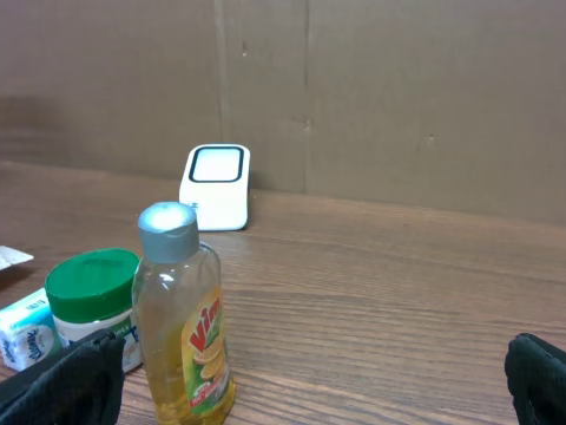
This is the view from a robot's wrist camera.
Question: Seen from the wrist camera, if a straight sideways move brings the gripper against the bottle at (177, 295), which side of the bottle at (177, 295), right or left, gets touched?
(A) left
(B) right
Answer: B

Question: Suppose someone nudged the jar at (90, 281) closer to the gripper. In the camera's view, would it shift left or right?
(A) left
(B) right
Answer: B

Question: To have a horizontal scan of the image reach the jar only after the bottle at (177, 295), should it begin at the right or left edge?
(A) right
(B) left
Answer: A

